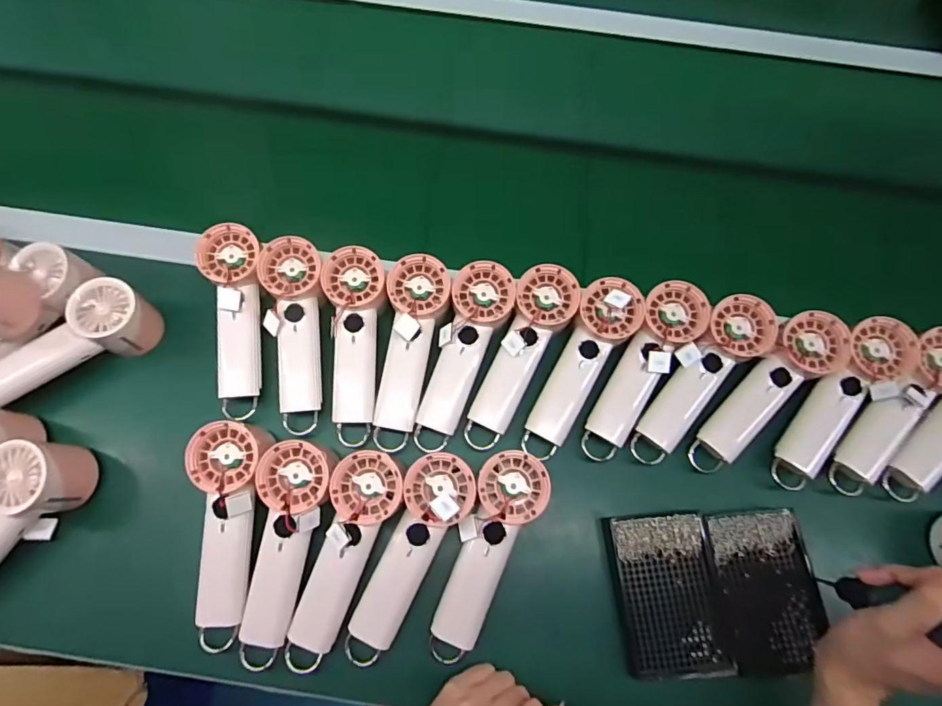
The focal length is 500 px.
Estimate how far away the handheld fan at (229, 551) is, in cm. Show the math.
Opposite edges: (237, 422), (202, 650)
Real span ≈ 20.9 cm
Span in the image = √((237 − 202)² + (650 − 422)²) = 231 px
Distance from the camera = focal length × real span / span in the image = 500 × 20.9 / 231 = 45.2 cm
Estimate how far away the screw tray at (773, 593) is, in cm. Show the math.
Opposite edges: (750, 510), (786, 674)
Real span ≈ 15.3 cm
Span in the image = √((786 − 750)² + (674 − 510)²) = 168 px
Distance from the camera = focal length × real span / span in the image = 500 × 15.3 / 168 = 45.5 cm
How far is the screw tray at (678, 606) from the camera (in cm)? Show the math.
Opposite edges: (654, 515), (684, 678)
Real span ≈ 15.0 cm
Span in the image = √((684 − 654)² + (678 − 515)²) = 166 px
Distance from the camera = focal length × real span / span in the image = 500 × 15.0 / 166 = 45.2 cm
